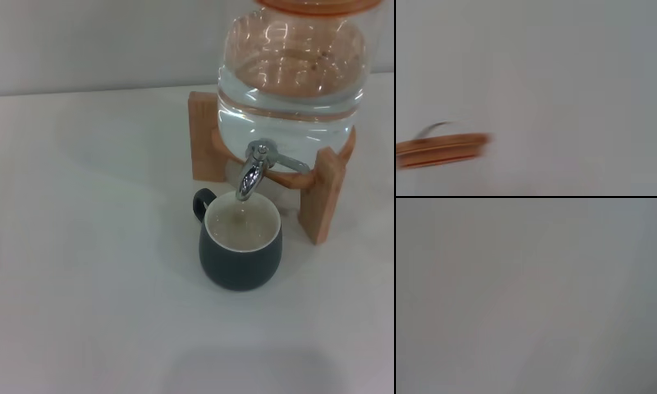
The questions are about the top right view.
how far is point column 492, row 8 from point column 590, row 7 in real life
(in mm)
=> My estimate is 181 millimeters.
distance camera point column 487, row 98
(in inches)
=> 16.8 inches.
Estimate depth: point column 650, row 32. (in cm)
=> Maybe 44.1 centimeters.
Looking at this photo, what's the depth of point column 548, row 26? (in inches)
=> The depth is 17.8 inches.
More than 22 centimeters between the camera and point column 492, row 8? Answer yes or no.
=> Yes.
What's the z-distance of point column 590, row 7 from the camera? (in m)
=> Maybe 0.458 meters.
